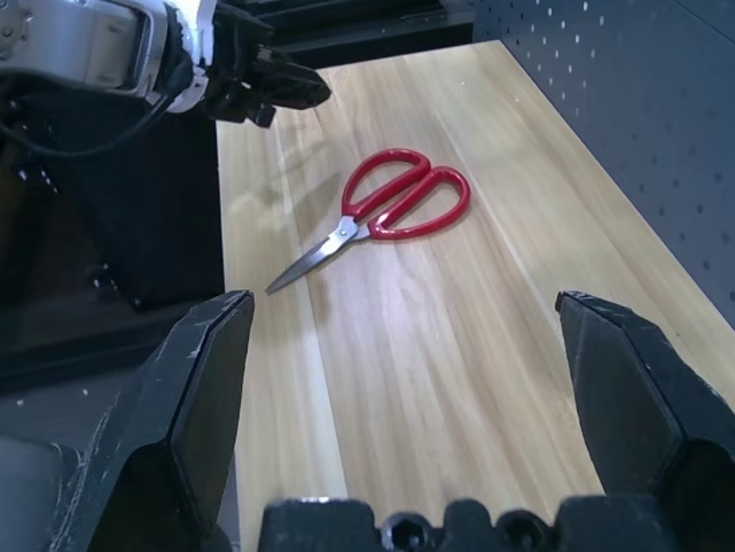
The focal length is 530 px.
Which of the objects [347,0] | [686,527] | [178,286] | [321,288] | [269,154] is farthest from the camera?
[178,286]

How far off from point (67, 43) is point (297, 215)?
175mm

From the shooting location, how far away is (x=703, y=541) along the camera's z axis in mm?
77

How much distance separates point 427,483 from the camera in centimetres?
25.5

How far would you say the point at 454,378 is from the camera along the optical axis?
292 mm

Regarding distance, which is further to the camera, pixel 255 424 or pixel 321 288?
pixel 321 288

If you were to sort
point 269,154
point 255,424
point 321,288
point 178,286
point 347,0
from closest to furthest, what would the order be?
point 255,424, point 321,288, point 269,154, point 347,0, point 178,286

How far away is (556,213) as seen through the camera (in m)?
0.374

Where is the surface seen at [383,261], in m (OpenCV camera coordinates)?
(0.011, -0.010, 0.350)

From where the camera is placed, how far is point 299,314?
32.5 cm

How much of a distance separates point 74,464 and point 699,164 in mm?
412

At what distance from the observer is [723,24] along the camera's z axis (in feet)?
0.890

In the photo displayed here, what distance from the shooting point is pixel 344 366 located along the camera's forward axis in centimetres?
29.9

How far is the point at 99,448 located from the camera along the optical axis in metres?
0.074

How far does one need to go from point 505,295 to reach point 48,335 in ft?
3.364

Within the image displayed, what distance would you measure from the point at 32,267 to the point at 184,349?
1.297 metres

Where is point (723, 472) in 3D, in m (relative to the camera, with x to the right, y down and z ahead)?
(0.050, 0.027, 0.074)

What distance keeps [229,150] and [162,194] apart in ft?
1.595

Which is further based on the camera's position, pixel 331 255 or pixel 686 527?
pixel 331 255

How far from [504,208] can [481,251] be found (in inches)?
1.83

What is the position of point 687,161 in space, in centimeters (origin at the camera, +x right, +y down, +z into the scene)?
(19.0, -6.8, 31.5)

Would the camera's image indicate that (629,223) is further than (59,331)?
No

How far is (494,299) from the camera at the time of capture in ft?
1.071
